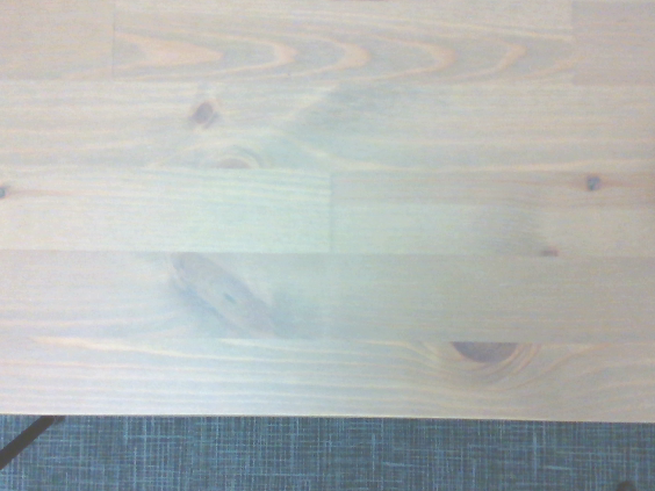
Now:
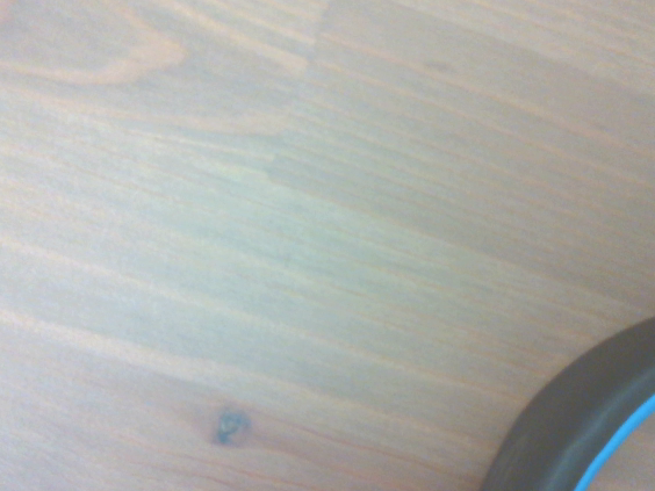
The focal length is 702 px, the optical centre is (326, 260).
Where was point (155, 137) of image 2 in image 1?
[524, 84]
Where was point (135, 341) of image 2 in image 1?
[544, 165]
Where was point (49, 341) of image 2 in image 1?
[511, 176]
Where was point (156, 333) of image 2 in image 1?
[551, 160]
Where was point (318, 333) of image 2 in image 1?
[615, 139]
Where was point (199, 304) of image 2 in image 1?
[564, 143]
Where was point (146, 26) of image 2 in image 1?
[506, 43]
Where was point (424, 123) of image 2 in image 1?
[628, 42]
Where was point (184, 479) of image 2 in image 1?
[582, 212]
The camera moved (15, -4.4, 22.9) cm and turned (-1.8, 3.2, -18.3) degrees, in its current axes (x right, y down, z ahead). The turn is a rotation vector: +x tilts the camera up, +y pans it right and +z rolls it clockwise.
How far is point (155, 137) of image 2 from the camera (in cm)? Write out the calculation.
In image 1: (524, 84)
Lens distortion: small
Corrected for the turn = (524, 84) rotated by (1.8, -3.2, 18.3) degrees = (532, 128)
Parallax in x = 532 - 155 = 377 px
Pixels from centre = 532 - 326 = 206 px
Depth = (focal length * move right - pixels from centre * move ahead) / parallax = (702 * 15 - 206 * 22.9) / 377 = (10530 - 4717.4) / 377 = 5812.6 / 377 = 15.4 cm
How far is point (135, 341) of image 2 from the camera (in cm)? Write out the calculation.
In image 1: (544, 165)
Lens distortion: small
Corrected for the turn = (544, 165) rotated by (1.8, -3.2, 18.3) degrees = (525, 211)
Parallax in x = 525 - 135 = 390 px
Pixels from centre = 525 - 326 = 199 px
Depth = (focal length * move right - pixels from centre * move ahead) / parallax = (702 * 15 - 199 * 22.9) / 390 = (10530 - 4557.1) / 390 = 5972.9 / 390 = 15.3 cm
